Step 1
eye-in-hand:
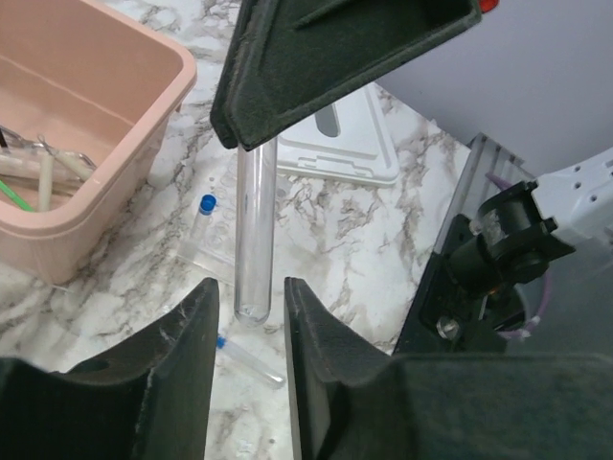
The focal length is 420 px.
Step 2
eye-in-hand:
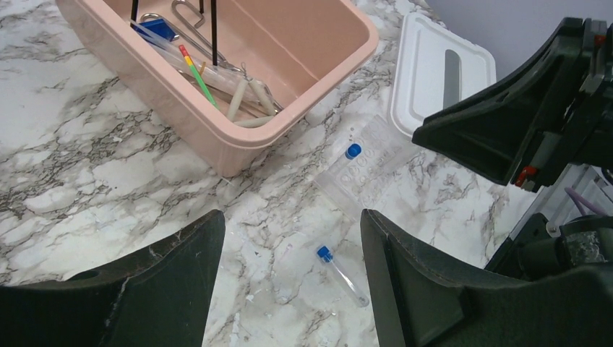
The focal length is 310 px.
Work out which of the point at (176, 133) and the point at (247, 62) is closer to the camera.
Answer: The point at (176, 133).
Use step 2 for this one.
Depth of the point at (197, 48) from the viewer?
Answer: Around 41.0 cm.
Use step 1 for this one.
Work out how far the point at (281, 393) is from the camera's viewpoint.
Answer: Around 37.9 cm.
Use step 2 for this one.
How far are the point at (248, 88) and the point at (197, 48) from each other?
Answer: Around 10.3 cm.
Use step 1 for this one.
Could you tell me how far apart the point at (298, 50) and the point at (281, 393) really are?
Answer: Around 32.9 cm.
